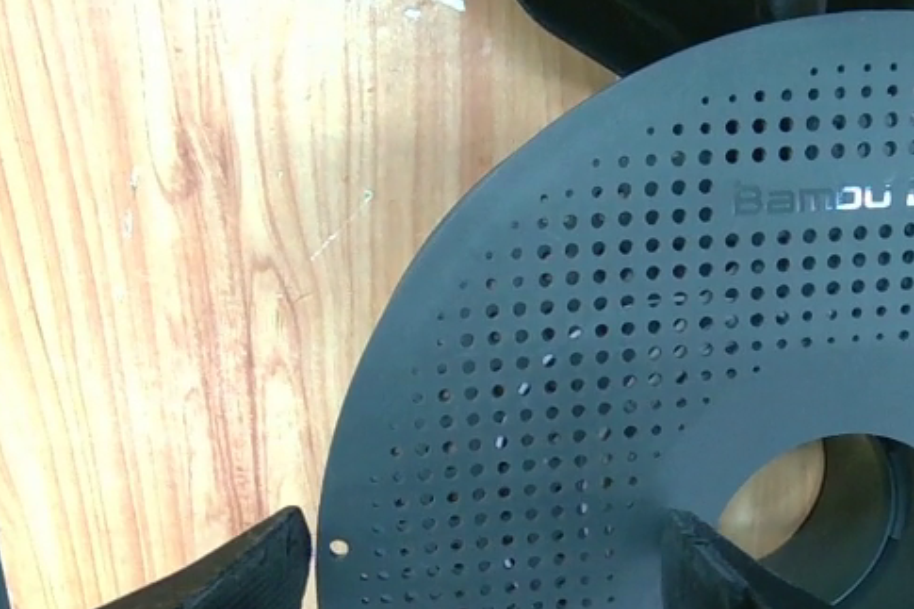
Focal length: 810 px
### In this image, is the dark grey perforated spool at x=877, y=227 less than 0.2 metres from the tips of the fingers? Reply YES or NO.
YES.

